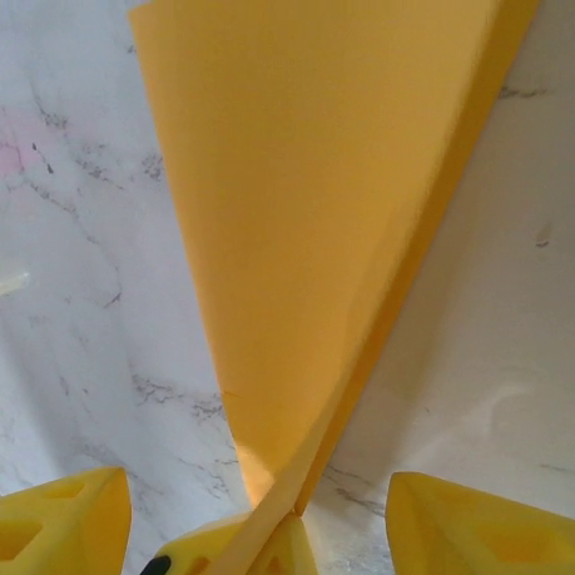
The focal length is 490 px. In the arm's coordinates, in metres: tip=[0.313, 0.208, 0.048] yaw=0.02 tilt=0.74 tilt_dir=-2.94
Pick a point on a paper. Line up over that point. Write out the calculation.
Paper: at (320, 122)
Going straight down, the gripper lands at: (363, 398)
Gap right in the image: about -0.016 m
Gap up in the image: about 0.060 m
Image right, in the arm's axes = (cos(yaw), sin(yaw)) = (cos(0.02), sin(0.02)) = (1.000, 0.020)
Image up, in the arm's axes = (-sin(yaw), cos(yaw)) = (-0.020, 1.000)
Move = gap right * image right + gap up * image up = -0.016 * (1.000, 0.020) + 0.060 * (-0.020, 1.000) = (-0.017, 0.060) m
New position = tip + move = (0.313, 0.208) + (-0.017, 0.060) = (0.296, 0.268) m
Distance to move = sqrt((-0.017)^2 + 0.060^2) = 0.062 m
Lined up before the move (within 0.02 m)? 0.062 >= 0.02, so no
